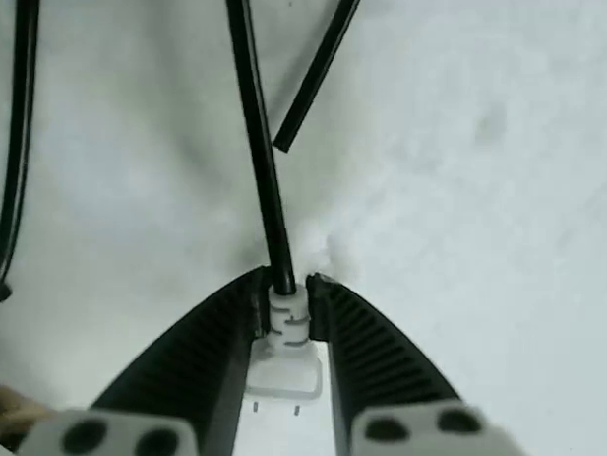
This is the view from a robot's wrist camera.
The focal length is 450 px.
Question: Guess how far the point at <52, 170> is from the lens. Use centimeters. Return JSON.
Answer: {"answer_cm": 13.1}

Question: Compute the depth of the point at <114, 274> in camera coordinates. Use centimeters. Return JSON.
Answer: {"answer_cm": 14.7}

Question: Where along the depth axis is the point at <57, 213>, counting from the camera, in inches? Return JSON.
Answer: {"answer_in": 5.4}

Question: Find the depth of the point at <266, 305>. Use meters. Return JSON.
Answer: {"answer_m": 0.126}

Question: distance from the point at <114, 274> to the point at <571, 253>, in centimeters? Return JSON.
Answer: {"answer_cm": 14.8}

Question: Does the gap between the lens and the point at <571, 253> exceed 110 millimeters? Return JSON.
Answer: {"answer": true}

